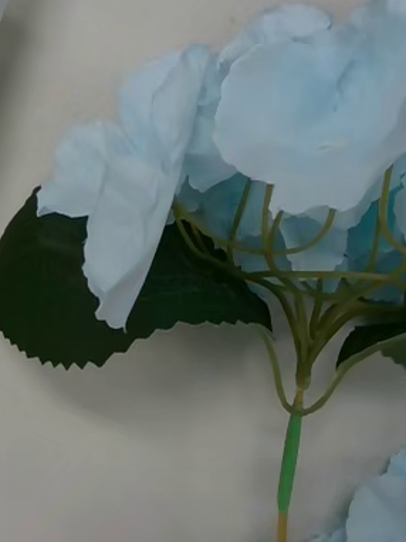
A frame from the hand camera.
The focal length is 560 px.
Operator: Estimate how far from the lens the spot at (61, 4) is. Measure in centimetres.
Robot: Around 20.2cm.
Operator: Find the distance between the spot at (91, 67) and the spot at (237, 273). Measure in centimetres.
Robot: Just about 9.6cm.
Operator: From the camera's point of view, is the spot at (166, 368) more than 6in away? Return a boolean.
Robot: true
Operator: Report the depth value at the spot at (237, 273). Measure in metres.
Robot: Estimated at 0.171m.
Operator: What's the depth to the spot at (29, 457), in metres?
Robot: It's 0.197m away.
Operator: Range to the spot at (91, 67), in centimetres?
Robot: About 20.3cm.
